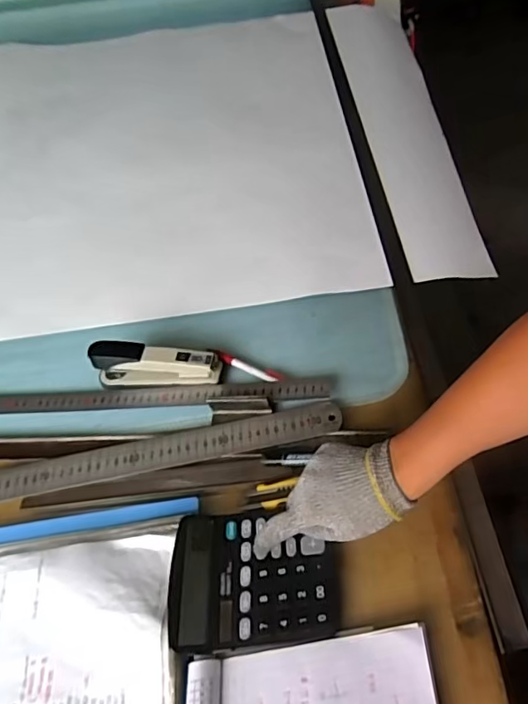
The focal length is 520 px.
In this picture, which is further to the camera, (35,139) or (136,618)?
(35,139)

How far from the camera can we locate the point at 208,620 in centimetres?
47.8

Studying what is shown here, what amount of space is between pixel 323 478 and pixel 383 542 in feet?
0.373

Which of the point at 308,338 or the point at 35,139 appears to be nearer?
the point at 308,338

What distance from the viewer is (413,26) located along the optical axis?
1.521 m

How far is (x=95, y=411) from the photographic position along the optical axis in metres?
0.673

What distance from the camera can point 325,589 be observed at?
0.483 metres

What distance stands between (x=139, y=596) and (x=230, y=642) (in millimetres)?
93

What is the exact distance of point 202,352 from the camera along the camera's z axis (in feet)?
2.125

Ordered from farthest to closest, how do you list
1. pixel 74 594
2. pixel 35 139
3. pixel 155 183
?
pixel 35 139 > pixel 155 183 > pixel 74 594

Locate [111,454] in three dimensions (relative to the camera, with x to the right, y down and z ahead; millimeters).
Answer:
(-159, 113, 633)

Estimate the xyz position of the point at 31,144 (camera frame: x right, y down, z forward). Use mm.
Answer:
(-386, -362, 999)

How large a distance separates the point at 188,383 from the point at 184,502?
0.488 feet

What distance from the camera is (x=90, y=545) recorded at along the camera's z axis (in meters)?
0.556

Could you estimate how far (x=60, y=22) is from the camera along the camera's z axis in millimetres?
1718

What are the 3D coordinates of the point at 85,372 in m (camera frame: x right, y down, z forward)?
(-0.212, 0.024, 0.721)

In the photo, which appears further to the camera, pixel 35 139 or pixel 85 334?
pixel 35 139

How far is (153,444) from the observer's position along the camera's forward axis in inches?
24.70

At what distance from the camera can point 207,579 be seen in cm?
50.0

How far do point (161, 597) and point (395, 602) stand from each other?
0.690 feet

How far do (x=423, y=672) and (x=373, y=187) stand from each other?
2.251 feet

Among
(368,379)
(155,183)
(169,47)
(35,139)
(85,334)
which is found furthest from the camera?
(169,47)

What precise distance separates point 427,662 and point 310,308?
0.421 m
